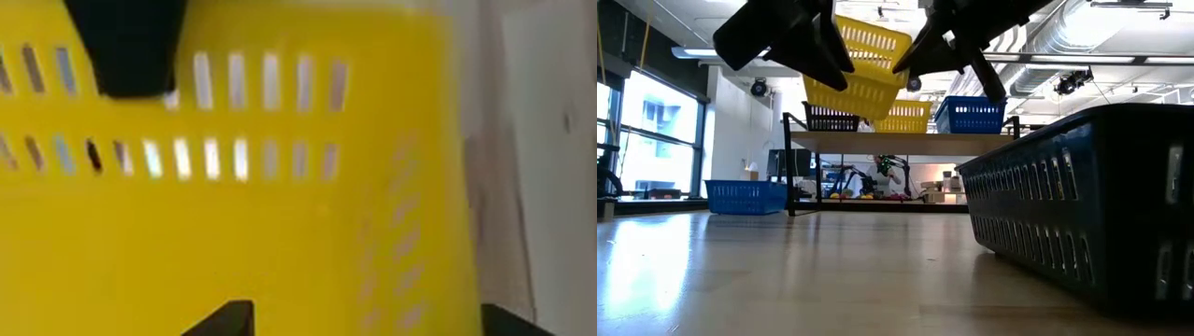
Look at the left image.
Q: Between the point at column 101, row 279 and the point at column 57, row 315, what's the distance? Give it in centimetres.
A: About 1.3 cm.
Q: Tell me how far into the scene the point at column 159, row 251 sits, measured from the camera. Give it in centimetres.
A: About 16.0 cm.
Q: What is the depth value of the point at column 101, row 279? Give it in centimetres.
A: About 15.7 cm.
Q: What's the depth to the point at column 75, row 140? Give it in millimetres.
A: About 155 mm.
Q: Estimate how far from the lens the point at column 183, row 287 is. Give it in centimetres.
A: About 15.6 cm.
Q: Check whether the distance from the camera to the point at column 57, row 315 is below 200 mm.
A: Yes.
